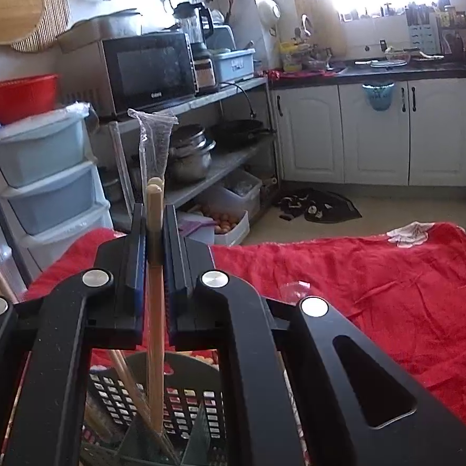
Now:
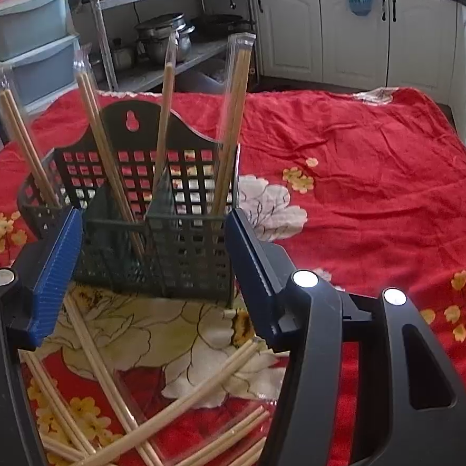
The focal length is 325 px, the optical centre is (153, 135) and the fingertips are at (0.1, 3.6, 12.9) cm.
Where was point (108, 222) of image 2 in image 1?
[141, 461]
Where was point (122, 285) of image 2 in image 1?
out of view
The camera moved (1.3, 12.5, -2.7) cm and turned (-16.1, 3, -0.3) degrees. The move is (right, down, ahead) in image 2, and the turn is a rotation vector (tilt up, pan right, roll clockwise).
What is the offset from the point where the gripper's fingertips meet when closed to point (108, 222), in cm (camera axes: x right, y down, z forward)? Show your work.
In image 1: (141, 461)
Lens distortion: too large to triangulate
Estimated depth ~ 23.0 cm
Right of the camera = (x - centre x) * depth / focal length = (108 - 153) * 23.0 / 325 = -3.2 cm
Down from the camera = (y - centre y) * depth / focal length = (222 - 135) * 23.0 / 325 = 6.2 cm
Offset = (right, down, depth) - fingertips = (-3.2, 6.2, 23.0) - (0.1, 3.6, 12.9) = (-3.3, 2.6, 10.1) cm
Is that point where the fingertips would close? no
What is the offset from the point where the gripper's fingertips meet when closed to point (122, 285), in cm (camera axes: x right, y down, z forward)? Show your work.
In image 1: out of view, so can't triangulate
Estimated depth ~ 26.8 cm
Right of the camera ~ -2.7 cm
Down from the camera ~ 13.4 cm
Offset = (right, down, depth) - fingertips = (-2.7, 13.4, 26.8) - (0.1, 3.6, 12.9) = (-2.8, 9.8, 13.9) cm
Is that point where the fingertips would close? no
